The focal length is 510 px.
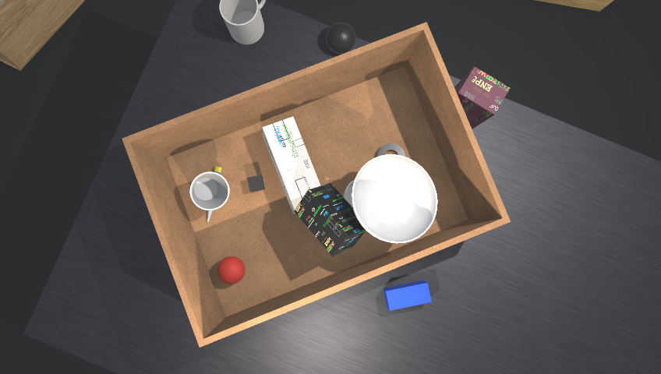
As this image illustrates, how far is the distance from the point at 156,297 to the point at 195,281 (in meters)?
0.189

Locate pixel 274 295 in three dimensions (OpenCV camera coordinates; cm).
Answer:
(-12.3, 23.9, 111.5)

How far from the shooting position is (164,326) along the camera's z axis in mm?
1109

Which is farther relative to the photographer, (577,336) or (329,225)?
(577,336)

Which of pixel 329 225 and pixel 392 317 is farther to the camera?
pixel 392 317

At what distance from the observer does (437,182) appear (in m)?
1.140

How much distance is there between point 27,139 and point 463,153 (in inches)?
66.09

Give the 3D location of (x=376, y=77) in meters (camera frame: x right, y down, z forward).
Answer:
(0.106, -0.250, 1.156)

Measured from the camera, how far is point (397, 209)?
0.994m

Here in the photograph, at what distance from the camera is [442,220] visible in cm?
113.4

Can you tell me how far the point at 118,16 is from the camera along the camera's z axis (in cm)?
195.1

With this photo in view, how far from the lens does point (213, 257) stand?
111.9 cm

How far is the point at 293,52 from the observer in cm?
116.0

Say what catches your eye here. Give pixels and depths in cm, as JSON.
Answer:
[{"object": "box", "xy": [330, 218], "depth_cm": 94.6}, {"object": "block", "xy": [407, 295], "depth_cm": 107.5}, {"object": "bowl", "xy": [394, 199], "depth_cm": 99.8}]

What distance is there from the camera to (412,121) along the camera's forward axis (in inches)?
45.26

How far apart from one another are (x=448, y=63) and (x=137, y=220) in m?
1.335

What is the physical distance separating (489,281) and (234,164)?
0.627 m

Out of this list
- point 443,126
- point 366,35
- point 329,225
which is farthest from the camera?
point 366,35
